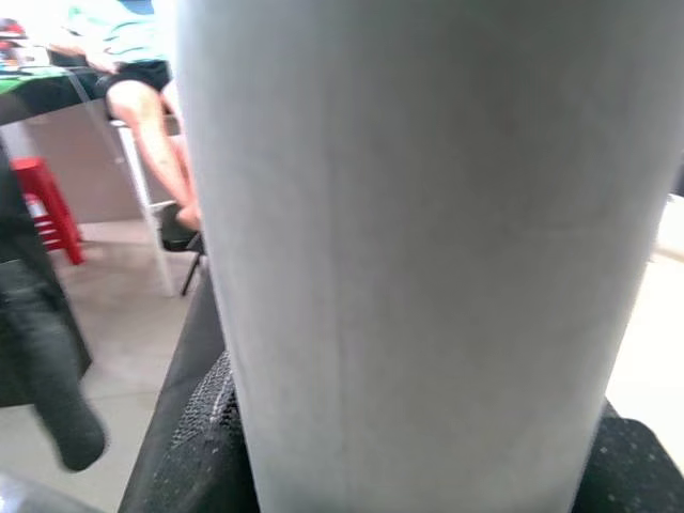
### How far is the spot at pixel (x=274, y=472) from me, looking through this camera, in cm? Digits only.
6.2

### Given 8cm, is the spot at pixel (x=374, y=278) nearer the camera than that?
Yes

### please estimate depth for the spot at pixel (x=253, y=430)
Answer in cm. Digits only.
6.2

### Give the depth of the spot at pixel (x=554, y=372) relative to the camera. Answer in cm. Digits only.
5.5

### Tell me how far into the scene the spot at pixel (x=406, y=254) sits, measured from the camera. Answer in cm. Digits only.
4.8

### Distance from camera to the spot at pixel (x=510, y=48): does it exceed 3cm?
Yes

